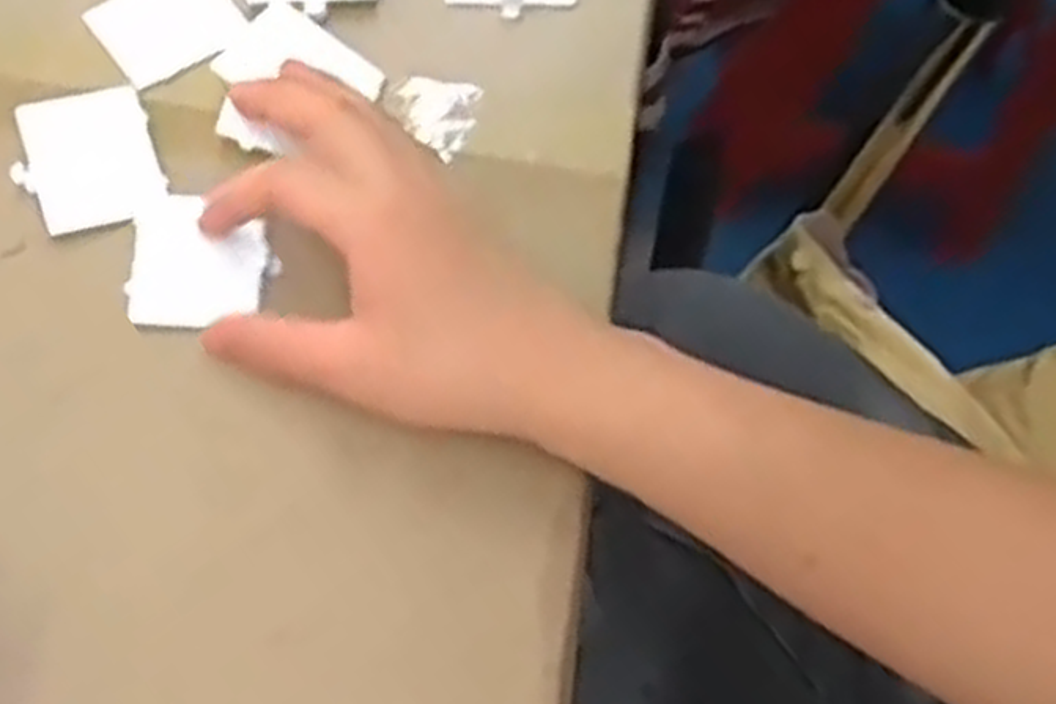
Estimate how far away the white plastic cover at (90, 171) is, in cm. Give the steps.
Opposite edges: (13, 176), (154, 145)
True span ≈ 5.6 cm
Apparent span = √((154 − 13)² + (176 − 145)²) = 144 px
Focal length ≈ 1200 px
Distance = focal length × true span ÷ apparent span = 1200 × 5.6 ÷ 144 = 46.7 cm
